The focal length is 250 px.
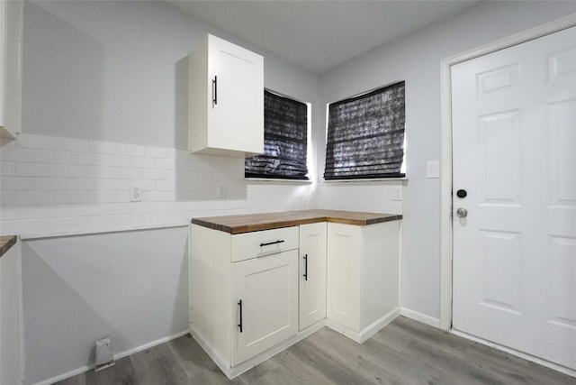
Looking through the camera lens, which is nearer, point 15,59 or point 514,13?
point 15,59

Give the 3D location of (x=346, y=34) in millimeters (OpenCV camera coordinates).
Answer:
(510, -1363, 2174)

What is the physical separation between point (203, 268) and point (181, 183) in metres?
0.63

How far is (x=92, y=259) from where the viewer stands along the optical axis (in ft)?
4.98

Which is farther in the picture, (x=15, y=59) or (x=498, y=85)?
(x=498, y=85)

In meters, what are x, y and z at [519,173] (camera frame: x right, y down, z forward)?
(1.50, -0.12, 1.63)

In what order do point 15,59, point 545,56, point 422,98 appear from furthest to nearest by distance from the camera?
point 422,98
point 545,56
point 15,59

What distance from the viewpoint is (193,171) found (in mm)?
1911

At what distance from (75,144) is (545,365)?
3.11 metres

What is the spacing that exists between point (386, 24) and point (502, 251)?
1.91 meters

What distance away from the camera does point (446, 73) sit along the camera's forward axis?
1.93 meters

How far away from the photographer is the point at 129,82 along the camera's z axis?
166 centimetres

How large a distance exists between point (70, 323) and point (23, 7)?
175 cm

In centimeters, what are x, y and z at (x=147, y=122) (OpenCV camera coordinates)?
(-97, -48, 172)

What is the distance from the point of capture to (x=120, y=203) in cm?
161

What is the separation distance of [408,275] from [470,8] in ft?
6.81

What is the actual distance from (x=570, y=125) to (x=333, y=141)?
67.7 inches

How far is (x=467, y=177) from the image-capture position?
184cm

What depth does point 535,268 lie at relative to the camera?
1.58 metres

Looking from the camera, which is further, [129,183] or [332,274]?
[332,274]

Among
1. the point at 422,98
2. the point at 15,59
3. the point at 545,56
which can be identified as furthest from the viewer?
the point at 422,98

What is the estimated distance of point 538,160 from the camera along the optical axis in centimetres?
156

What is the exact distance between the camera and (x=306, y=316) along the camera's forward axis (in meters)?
1.84
